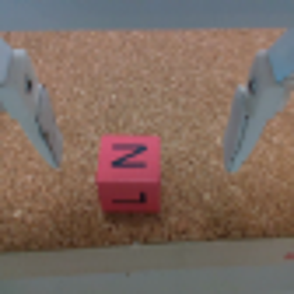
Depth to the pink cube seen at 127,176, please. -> Looking through the camera, the pink cube seen at 127,176 is about 19.5 cm away.
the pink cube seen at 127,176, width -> To fit around the pink cube seen at 127,176, the fingers should spread 3.2 cm.
